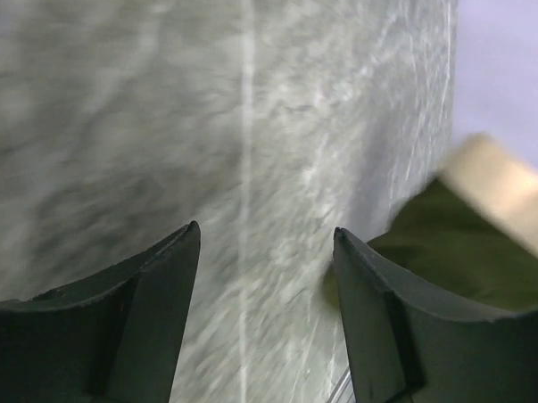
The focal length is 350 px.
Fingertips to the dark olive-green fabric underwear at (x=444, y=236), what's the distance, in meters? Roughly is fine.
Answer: 0.16 m
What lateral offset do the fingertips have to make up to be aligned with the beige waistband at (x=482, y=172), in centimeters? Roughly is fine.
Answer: right by 14 cm
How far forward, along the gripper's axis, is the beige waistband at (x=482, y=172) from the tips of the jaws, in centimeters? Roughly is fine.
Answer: 8 cm
